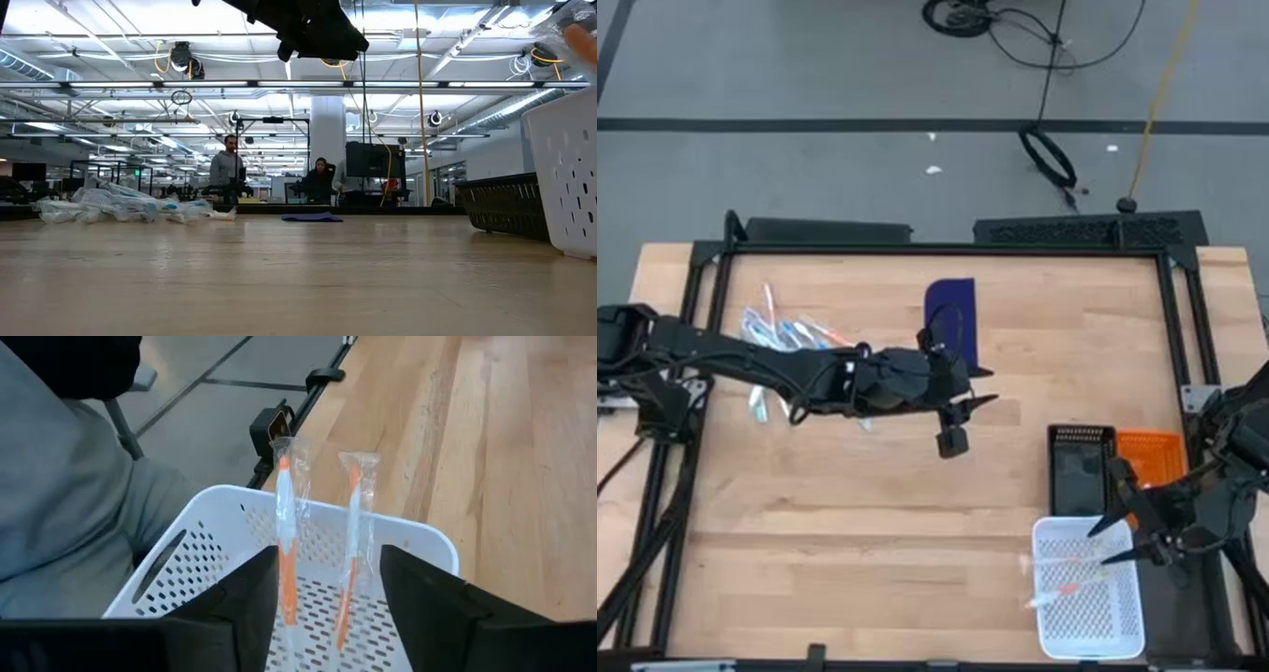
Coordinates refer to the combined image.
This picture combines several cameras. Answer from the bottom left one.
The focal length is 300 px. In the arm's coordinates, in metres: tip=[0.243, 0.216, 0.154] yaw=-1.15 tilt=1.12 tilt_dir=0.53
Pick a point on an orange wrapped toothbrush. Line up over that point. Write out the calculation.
Orange wrapped toothbrush: pixel (287, 546)
Spot straight below the gripper: (355, 669)
Offset right in the picture ≈ -0.035 m
Offset up in the picture ≈ 0.061 m
Picture right, in the arm's axes = (cos(yaw), sin(yaw)) = (cos(-1.15), sin(-1.15)) = (0.408, -0.913)
Picture up, in the arm's axes = (-sin(yaw), cos(yaw)) = (0.913, 0.408)
Move = offset right · picture right + offset up · picture up = -0.035 · (0.408, -0.913) + 0.061 · (0.913, 0.408) = (0.041, 0.057) m
New position = tip + move = (0.243, 0.216) + (0.041, 0.057) = (0.284, 0.273) m
Distance to move = √(0.041² + 0.057²) = 0.070 m
Lined up before the move (within 0.02 m)? 0.070 ≥ 0.02, so no
